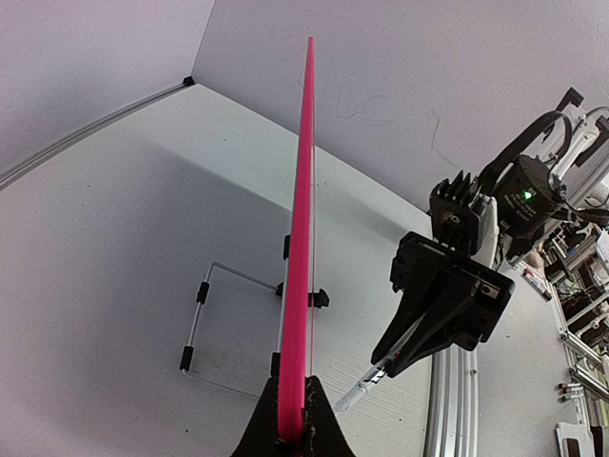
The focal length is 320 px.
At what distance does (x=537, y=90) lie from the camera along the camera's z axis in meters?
0.567

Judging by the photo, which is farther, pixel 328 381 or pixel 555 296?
pixel 555 296

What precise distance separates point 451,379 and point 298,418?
0.496m

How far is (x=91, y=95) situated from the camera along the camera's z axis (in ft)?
1.662

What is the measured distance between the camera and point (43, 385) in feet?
0.765

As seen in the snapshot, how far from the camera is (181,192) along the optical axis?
0.497m

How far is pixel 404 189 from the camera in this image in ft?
2.737

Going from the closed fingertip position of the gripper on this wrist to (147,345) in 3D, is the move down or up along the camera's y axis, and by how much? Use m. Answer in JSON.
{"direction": "down", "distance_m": 0.085}

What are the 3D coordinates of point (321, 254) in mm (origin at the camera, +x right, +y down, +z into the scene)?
(41, 52, 528)

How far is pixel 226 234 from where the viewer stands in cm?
47.8

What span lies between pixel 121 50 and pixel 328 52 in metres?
0.463

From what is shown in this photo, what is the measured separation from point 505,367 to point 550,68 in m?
0.663

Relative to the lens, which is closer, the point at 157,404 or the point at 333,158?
the point at 157,404

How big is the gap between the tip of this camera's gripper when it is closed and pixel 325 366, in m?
0.326

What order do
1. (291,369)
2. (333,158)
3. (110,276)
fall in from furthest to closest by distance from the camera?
(333,158), (110,276), (291,369)

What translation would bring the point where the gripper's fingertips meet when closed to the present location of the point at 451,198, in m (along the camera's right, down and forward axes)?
(0.090, -0.066, 0.080)

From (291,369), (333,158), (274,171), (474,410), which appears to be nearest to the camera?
(291,369)

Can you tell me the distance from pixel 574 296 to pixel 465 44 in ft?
8.932

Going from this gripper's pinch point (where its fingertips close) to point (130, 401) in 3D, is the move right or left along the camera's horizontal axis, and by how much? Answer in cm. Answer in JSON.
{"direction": "left", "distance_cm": 17.0}

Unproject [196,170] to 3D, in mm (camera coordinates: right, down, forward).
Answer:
(-176, -91, 549)

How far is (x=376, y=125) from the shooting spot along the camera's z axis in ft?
2.492

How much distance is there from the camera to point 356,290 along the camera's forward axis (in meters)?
0.504

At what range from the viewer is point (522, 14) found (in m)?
0.487

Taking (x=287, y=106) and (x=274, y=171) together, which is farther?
(x=287, y=106)

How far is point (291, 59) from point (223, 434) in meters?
0.767

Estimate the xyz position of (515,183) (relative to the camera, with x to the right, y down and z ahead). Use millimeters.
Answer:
(183, -33, 228)

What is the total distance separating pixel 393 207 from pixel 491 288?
1.763 feet
